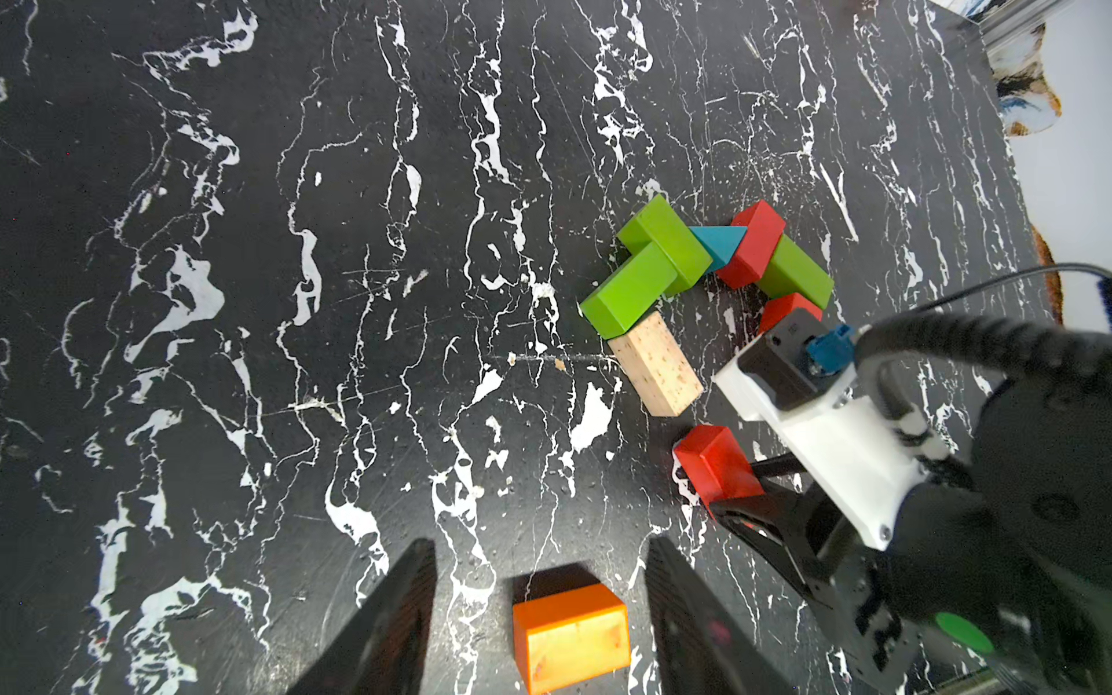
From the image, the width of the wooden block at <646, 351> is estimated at 37 millimetres.
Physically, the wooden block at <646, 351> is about 59 millimetres in length.
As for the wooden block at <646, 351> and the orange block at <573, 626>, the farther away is the wooden block.
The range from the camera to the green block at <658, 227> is 265 millimetres.
